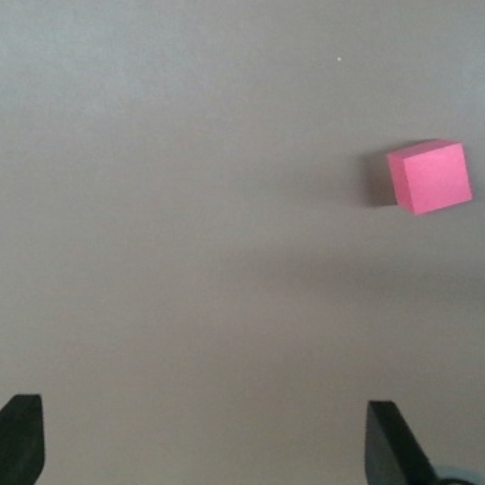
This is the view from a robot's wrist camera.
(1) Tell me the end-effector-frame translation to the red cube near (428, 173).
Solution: In gripper coordinates, the offset from the fingertips to the red cube near (428, 173) is 19.7 cm right, 7.7 cm up and 38.7 cm forward.
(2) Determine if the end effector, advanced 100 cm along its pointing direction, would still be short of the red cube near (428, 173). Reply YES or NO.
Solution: NO.
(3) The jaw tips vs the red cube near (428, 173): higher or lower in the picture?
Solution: In the picture, the jaw tips appear lower than the red cube near (428, 173).
